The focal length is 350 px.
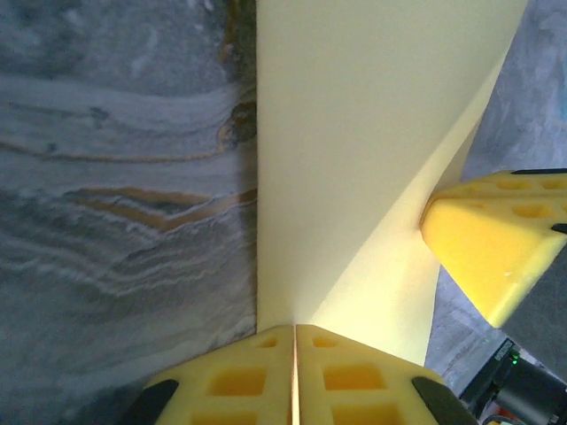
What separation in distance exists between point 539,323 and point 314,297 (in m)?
0.064

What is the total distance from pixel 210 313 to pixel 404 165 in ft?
0.219

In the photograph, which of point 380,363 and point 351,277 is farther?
point 351,277

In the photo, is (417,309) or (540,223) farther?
(417,309)

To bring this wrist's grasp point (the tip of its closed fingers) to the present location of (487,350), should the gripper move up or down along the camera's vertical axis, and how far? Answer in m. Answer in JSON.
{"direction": "down", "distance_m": 0.104}

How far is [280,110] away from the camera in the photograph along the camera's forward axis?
0.064 metres

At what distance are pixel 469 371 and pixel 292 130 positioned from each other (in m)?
0.347

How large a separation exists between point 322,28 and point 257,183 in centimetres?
3.1

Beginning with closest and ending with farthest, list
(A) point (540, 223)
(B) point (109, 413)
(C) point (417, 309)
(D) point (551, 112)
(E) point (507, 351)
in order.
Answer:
(B) point (109, 413) → (A) point (540, 223) → (C) point (417, 309) → (D) point (551, 112) → (E) point (507, 351)

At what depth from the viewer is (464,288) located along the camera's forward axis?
11.0cm

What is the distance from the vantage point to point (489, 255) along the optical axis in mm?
101

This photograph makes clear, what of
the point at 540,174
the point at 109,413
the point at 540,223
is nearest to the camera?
the point at 109,413

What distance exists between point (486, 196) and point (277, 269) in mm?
77

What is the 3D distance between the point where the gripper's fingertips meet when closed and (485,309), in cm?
6.0

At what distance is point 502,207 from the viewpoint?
0.340 ft

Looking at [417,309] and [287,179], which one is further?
[417,309]

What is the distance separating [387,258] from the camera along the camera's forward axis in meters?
0.115

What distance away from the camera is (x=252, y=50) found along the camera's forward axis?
56 millimetres

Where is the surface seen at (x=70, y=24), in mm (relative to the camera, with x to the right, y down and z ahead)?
(-25, -22, 40)

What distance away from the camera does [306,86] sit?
0.215 feet

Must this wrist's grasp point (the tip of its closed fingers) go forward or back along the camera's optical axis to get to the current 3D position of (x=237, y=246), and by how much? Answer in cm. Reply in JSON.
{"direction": "back", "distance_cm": 2.3}

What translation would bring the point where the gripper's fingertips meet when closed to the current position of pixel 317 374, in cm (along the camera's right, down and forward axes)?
(0.4, -0.5, -2.8)

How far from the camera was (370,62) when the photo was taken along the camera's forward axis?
0.245 feet

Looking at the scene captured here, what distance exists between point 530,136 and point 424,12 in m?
0.132

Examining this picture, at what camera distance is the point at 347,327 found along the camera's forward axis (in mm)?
114

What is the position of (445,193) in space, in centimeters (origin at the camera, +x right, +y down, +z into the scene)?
(5.4, -0.7, 11.9)

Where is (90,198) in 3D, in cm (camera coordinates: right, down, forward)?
(-2.7, -0.2, 4.8)
